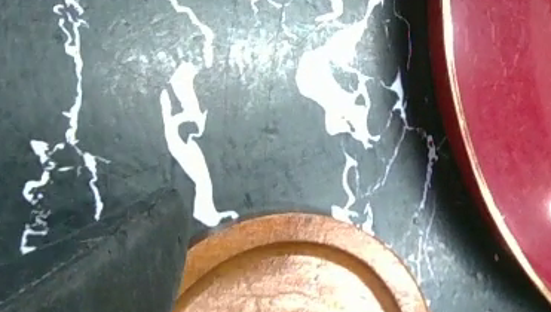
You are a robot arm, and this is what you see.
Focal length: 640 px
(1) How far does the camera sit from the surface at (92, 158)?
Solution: It's roughly 204 mm from the lens.
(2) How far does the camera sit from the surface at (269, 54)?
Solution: It's roughly 218 mm from the lens.
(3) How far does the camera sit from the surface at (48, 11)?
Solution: It's roughly 200 mm from the lens.
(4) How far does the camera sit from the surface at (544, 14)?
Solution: It's roughly 245 mm from the lens.
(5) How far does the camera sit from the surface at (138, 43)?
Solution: It's roughly 207 mm from the lens.
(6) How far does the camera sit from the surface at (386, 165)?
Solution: It's roughly 231 mm from the lens.
